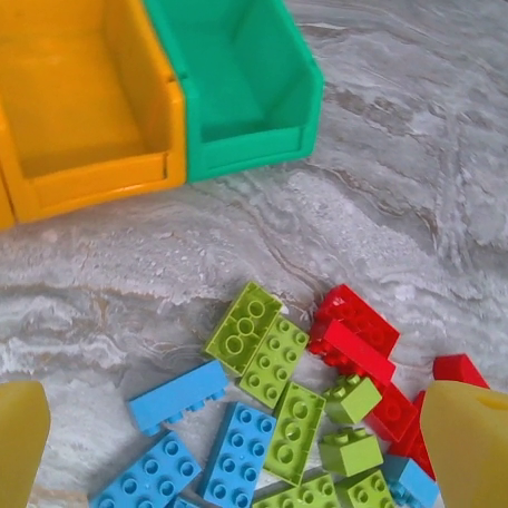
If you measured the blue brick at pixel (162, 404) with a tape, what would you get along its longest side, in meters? 0.064 m or so.
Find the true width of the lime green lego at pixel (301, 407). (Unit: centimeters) Best guess: 2.9 cm.
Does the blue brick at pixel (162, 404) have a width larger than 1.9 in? No.
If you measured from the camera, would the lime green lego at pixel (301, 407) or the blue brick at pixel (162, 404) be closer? The blue brick is closer to the camera.
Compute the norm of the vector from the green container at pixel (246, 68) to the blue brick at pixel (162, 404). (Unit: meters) About 0.308 m.
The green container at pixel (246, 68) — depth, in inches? The green container at pixel (246, 68) sits about 16.3 in away.
